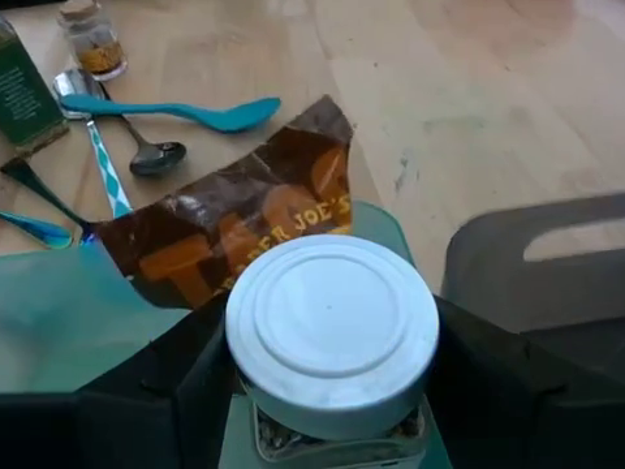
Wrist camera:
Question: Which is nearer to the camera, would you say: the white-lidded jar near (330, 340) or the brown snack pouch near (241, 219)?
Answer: white-lidded jar

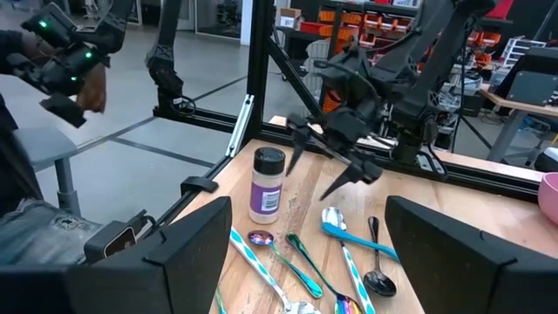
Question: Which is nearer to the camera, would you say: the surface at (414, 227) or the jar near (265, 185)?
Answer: surface at (414, 227)

